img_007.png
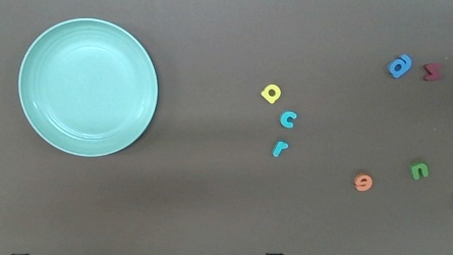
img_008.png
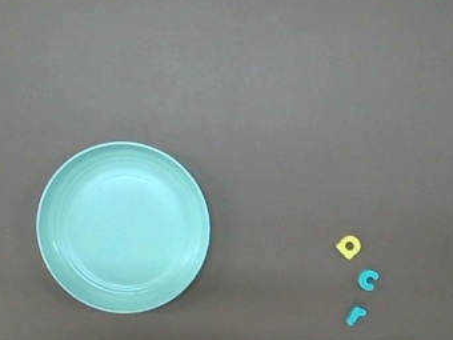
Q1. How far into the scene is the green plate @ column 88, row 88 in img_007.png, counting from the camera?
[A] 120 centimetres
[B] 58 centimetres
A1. B

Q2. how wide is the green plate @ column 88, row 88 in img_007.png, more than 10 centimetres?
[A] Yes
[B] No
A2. A

